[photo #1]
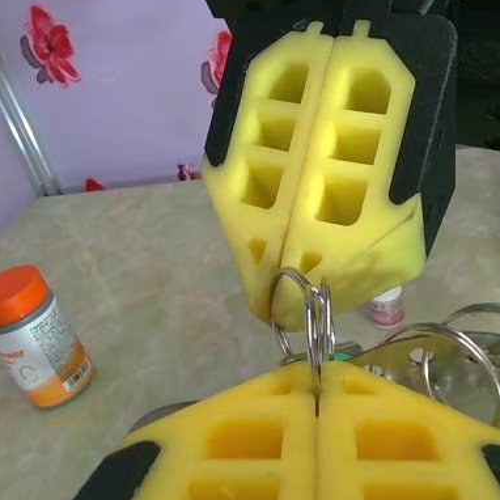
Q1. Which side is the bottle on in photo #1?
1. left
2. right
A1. 1.

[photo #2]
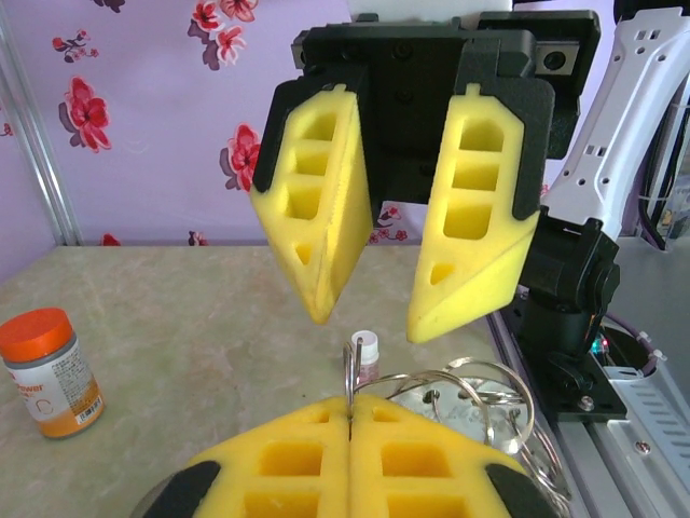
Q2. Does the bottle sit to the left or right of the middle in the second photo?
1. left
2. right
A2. 1.

